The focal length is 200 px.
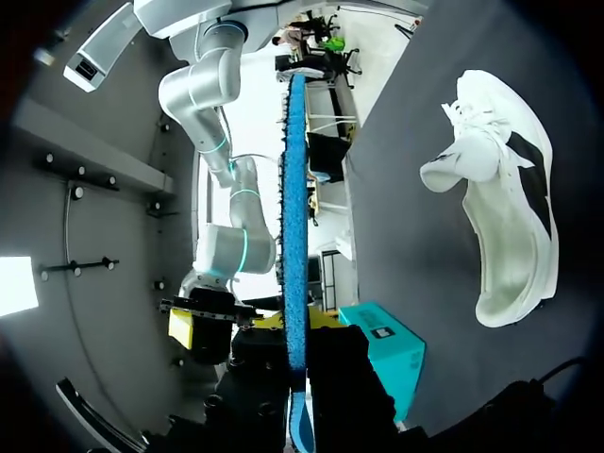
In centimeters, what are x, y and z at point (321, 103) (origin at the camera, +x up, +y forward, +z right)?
(242.7, 320.8, 39.5)

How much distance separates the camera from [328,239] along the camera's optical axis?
3170mm

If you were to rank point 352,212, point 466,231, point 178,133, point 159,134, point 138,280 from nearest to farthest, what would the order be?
point 466,231 < point 352,212 < point 138,280 < point 159,134 < point 178,133

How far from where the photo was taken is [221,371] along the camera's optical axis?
112.64 inches

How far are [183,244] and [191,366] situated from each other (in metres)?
2.276

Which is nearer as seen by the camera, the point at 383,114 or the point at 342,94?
the point at 383,114

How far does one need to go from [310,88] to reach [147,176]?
10.779ft

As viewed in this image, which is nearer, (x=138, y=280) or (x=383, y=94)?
(x=383, y=94)

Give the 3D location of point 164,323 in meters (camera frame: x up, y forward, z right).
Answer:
(-1.524, 2.485, -2.253)

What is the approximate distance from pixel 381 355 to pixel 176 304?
398 mm

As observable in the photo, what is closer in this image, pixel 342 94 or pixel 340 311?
pixel 340 311

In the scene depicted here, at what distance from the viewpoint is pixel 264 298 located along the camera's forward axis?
226.7cm

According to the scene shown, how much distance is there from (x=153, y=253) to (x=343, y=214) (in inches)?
125.54

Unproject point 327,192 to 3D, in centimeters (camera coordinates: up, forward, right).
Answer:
(62.8, 312.5, 43.8)

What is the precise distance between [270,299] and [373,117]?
217.3cm

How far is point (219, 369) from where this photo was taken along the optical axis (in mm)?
2824

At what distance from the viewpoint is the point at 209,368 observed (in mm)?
2709

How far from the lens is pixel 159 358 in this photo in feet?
6.718

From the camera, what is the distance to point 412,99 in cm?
31.1

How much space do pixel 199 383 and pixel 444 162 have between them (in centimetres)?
437.1

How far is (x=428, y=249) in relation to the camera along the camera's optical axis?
353mm

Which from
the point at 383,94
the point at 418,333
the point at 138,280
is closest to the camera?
the point at 418,333

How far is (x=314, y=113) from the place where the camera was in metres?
3.169
